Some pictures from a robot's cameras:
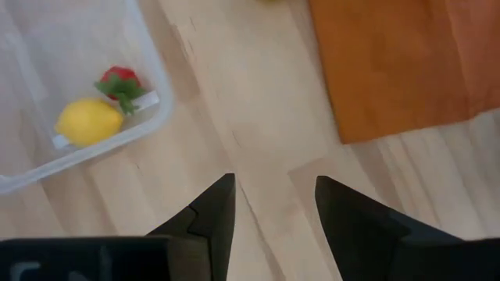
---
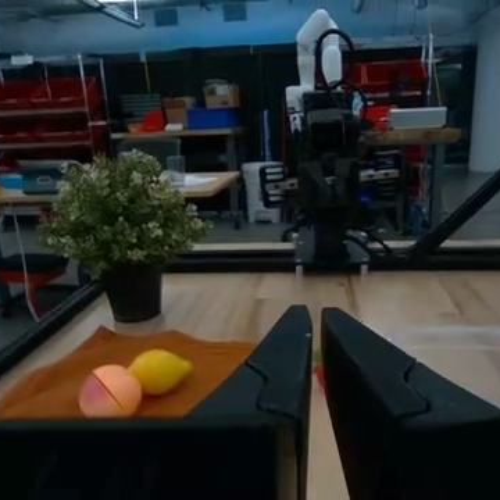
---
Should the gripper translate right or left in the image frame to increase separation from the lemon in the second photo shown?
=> Right.
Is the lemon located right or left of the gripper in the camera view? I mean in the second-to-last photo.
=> Left.
